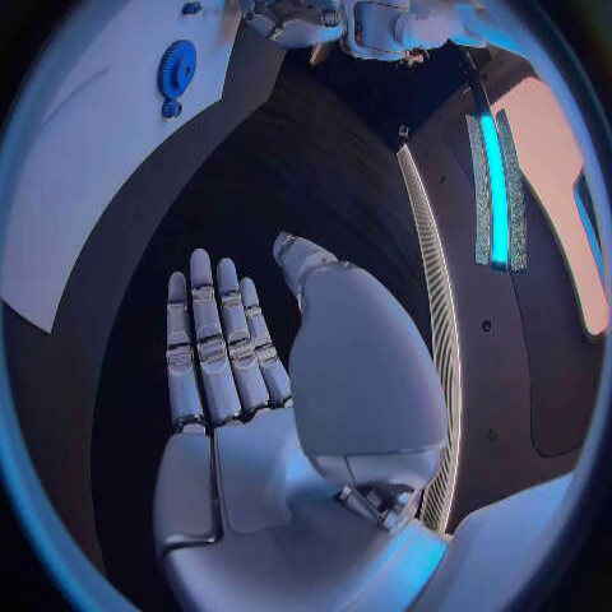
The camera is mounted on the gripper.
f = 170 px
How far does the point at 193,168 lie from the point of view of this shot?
Close to 10.8 in.
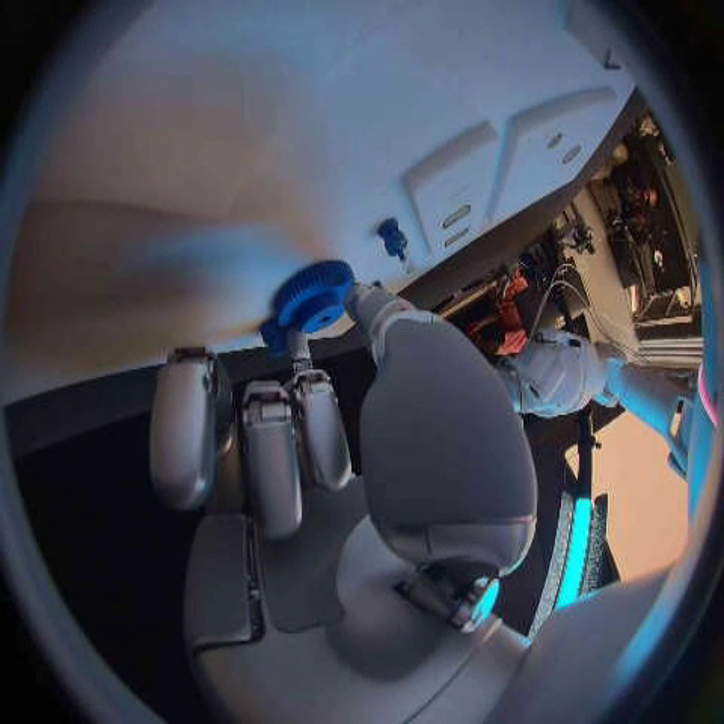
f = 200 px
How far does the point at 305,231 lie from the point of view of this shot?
Close to 3.4 in.
